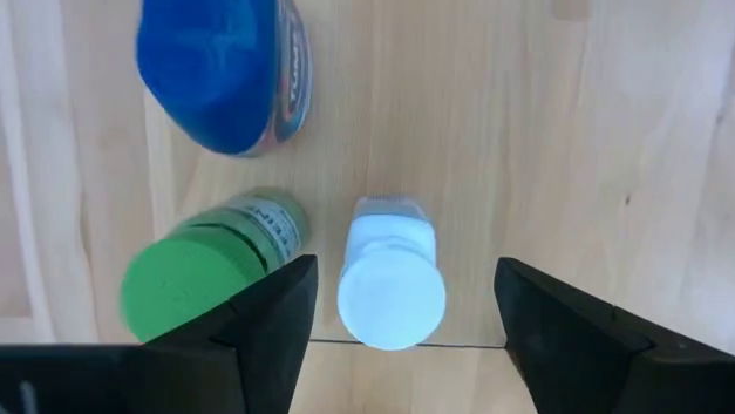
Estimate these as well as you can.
Point x=172, y=164 sits 25.7 cm from the camera.
From where the picture was taken, point x=606, y=344 is about 6.2 cm away.
Ranking point x=692, y=215 and point x=489, y=217 by depth, the farther comes out as point x=692, y=215.
Point x=576, y=101 appears at a camera distance of 24.5 cm.
Point x=184, y=70 has a depth from the camera of 11.4 cm.
